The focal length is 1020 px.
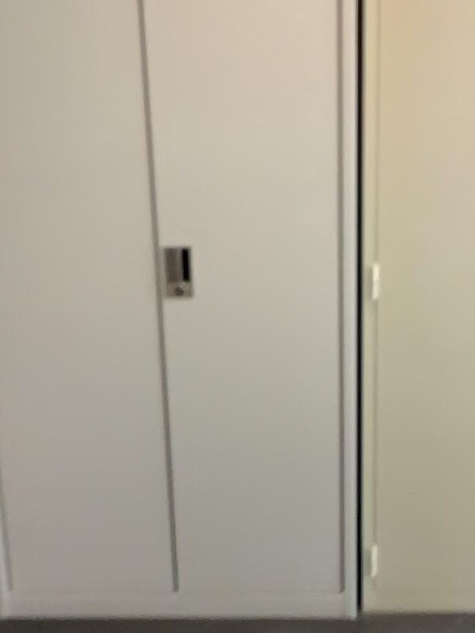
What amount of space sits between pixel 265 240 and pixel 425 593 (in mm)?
1100

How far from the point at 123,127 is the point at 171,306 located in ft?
1.51

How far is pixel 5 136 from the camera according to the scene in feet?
8.39

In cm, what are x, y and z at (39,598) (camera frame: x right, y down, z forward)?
(-56, 80, 290)

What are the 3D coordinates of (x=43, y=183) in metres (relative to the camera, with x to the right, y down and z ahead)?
(-0.48, -0.33, 2.58)

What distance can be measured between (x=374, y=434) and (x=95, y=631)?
3.04 feet

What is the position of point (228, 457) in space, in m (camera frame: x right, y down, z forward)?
(-0.03, 0.38, 2.73)

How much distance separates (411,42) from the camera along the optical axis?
242 cm

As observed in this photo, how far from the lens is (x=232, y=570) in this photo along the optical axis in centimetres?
282

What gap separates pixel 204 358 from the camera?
266 centimetres

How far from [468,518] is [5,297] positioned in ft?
4.49

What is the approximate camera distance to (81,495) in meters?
2.81

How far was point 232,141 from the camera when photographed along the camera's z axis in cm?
250

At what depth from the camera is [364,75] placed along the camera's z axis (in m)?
2.45

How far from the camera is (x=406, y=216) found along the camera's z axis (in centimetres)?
253

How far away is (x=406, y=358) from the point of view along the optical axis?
2634 millimetres
